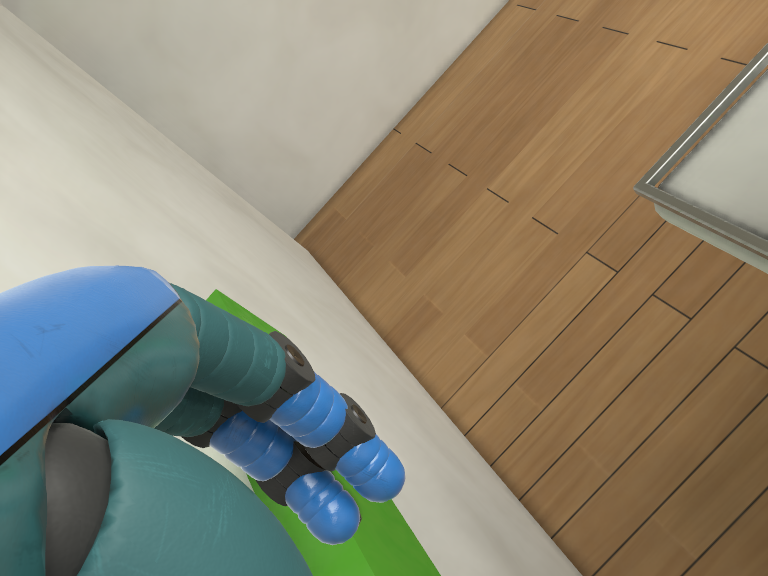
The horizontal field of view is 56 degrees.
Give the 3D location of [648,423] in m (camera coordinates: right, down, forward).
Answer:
(0.613, 0.314, 1.690)

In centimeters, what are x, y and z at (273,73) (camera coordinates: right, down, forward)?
(-41.0, -79.6, 270.7)

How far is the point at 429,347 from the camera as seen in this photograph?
88.60 inches

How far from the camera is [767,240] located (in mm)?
733

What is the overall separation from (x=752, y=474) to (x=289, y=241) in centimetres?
174.5

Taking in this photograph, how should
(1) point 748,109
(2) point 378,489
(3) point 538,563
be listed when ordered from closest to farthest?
(2) point 378,489, (1) point 748,109, (3) point 538,563

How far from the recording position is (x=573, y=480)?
68.16 inches

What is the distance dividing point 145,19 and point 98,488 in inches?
104.04

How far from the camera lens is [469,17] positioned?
295.1 centimetres

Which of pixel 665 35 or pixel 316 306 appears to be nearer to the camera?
pixel 316 306

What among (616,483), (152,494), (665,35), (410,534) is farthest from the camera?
(665,35)

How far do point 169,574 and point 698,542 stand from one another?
5.376 ft

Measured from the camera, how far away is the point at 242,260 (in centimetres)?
164.3

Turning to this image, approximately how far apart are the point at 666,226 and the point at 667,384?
46.2 cm

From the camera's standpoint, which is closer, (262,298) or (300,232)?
(262,298)

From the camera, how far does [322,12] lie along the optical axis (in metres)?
2.683

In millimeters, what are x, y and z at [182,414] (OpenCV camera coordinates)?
(-46, 29, 166)

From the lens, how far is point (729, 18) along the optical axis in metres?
2.188

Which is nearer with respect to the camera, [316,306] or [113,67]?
[316,306]

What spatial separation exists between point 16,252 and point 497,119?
7.010 ft

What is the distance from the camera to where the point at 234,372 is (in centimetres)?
15.2

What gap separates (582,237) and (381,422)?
1.029 meters

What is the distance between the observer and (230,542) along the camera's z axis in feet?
0.274
